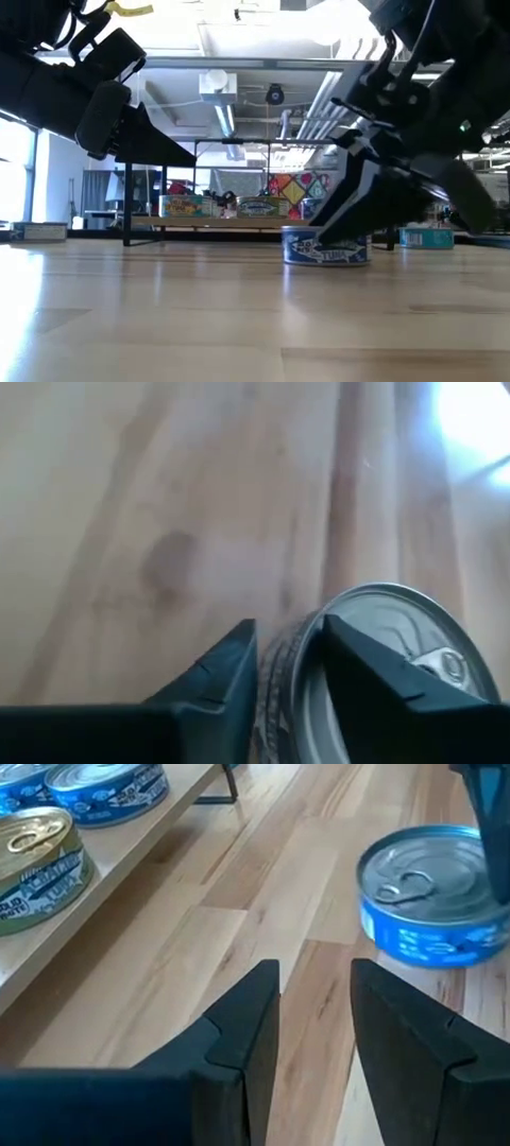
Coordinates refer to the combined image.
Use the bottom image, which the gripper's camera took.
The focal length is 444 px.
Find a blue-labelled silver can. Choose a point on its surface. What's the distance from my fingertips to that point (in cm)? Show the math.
Where the fingertips would meet: pixel (320, 981), depth ≈ 11.0 cm
Blue-labelled silver can: pixel (438, 901), depth ≈ 21.6 cm
Ahead = object depth - fingertip depth = 21.6 - 11.0 = 10.6 cm
Right of the fingertips ≈ 6.7 cm
Down from the fingertips ≈ -2.1 cm
Straight-line distance = √(ahead² + right² + down²) = √(10.6² + 6.7² + (-2.1)²) = 12.7 cm
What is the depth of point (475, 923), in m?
0.20
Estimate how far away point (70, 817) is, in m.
0.26
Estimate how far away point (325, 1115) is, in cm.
17.9
